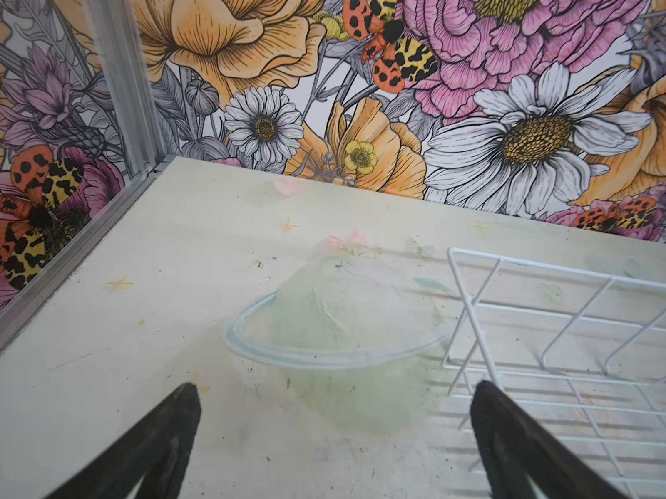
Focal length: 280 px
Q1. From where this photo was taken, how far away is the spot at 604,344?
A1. 13.7 inches

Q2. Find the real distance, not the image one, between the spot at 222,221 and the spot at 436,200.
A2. 15.3 inches

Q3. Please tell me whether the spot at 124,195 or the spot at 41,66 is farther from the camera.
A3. the spot at 124,195

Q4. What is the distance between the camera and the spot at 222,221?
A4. 14.8 inches

